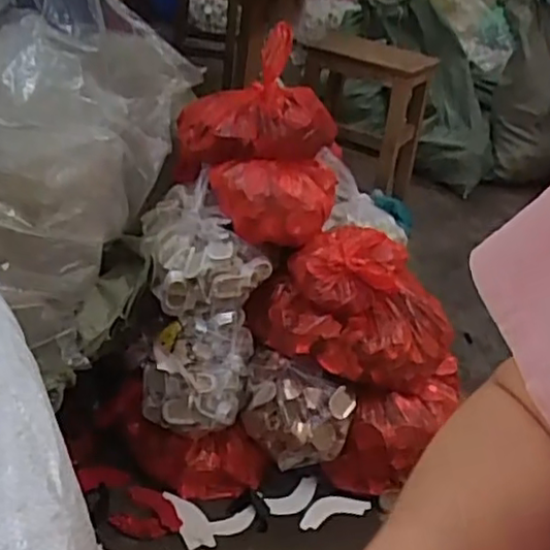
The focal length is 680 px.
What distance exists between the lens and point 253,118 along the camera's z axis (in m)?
1.17

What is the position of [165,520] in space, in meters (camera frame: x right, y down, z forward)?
(-0.180, 0.405, 1.111)

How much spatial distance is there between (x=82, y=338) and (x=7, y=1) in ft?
1.66

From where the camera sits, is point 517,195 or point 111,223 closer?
point 111,223

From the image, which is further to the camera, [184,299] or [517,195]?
[517,195]

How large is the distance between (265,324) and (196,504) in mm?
332

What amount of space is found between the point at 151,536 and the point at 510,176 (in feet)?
6.66

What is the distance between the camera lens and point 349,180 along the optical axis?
1339 millimetres

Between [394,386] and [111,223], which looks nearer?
[111,223]

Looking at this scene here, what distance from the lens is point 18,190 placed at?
0.95m

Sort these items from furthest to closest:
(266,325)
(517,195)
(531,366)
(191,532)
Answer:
(517,195)
(266,325)
(191,532)
(531,366)

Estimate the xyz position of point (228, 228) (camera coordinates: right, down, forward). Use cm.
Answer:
(-7.9, -7.8, 115.1)

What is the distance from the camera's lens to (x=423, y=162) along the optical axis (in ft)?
8.52

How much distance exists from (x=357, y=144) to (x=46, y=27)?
121.3cm

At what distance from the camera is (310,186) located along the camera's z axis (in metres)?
1.18

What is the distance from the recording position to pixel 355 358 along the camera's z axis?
43.97 inches

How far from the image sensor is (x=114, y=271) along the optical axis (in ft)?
3.81

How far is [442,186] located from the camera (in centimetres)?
251.6

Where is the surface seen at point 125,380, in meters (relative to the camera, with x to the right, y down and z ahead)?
(-0.274, 0.193, 1.241)

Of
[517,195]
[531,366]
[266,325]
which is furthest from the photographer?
[517,195]

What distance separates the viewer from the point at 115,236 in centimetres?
113.8

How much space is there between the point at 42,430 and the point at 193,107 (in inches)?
39.06

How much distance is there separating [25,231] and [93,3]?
0.39m
